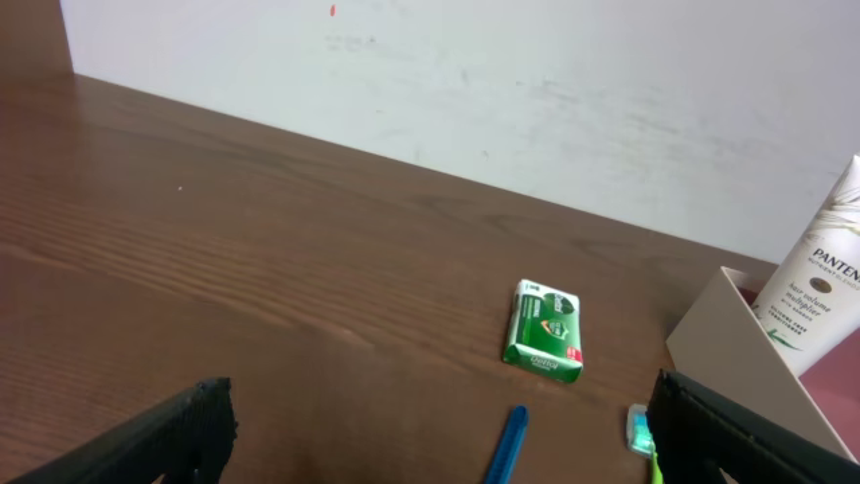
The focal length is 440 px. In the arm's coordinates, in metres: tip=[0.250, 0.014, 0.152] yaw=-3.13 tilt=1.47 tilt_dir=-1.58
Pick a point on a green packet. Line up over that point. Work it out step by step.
Green packet: at (542, 347)
Spot straight below the gripper: below the image
Gap right in the image ≈ 0.121 m
Gap up in the image ≈ 0.175 m
Image right, in the arm's axes = (cos(yaw), sin(yaw)) = (cos(-3.13), sin(-3.13)) = (-1.000, -0.012)
Image up, in the arm's axes = (-sin(yaw), cos(yaw)) = (0.012, -1.000)
Move = gap right * image right + gap up * image up = 0.121 * (-1.000, -0.012) + 0.175 * (0.012, -1.000) = (-0.119, -0.176) m
New position = tip + move = (0.250, 0.014) + (-0.119, -0.176) = (0.131, -0.162) m
Length of the move = sqrt((-0.119)^2 + (-0.176)^2) = 0.212 m
Lined up before the move (within 0.02 m)? 0.212 >= 0.02, so no
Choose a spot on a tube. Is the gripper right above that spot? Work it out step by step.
Tube: at (808, 301)
Spot straight below the gripper: below the image
Gap right in the image ≈ 0.275 m
Gap up in the image ≈ 0.167 m
Image right, in the arm's axes = (cos(yaw), sin(yaw)) = (cos(-3.13), sin(-3.13)) = (-1.000, -0.012)
Image up, in the arm's axes = (-sin(yaw), cos(yaw)) = (0.012, -1.000)
Move = gap right * image right + gap up * image up = 0.275 * (-1.000, -0.012) + 0.167 * (0.012, -1.000) = (-0.273, -0.170) m
New position = tip + move = (0.250, 0.014) + (-0.273, -0.170) = (-0.023, -0.156) m
Length of the move = sqrt((-0.273)^2 + (-0.170)^2) = 0.322 m
Lined up (within 0.02 m)? 0.322 >= 0.02, so no
